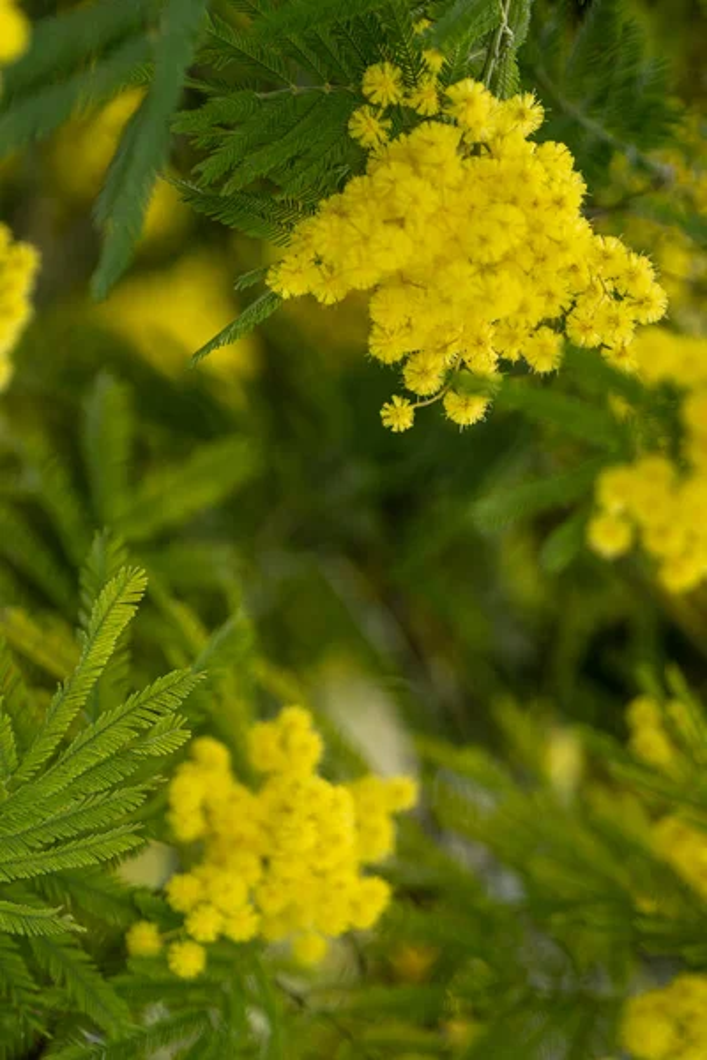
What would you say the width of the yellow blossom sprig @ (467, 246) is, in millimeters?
41
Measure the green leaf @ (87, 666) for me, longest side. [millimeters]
36
